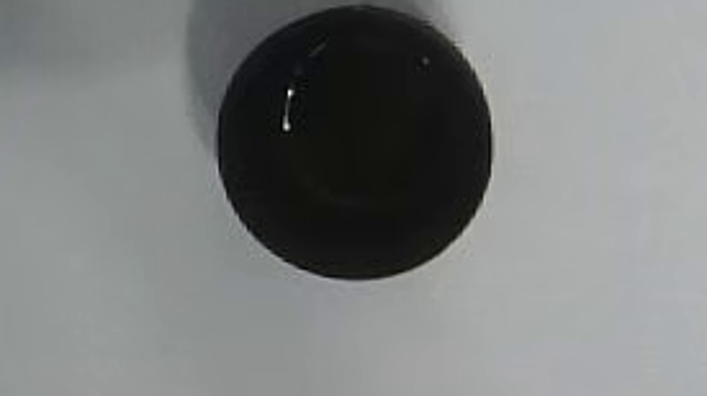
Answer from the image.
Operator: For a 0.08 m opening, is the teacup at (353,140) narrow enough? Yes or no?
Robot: yes
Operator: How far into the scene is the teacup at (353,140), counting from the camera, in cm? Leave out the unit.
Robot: 23.7
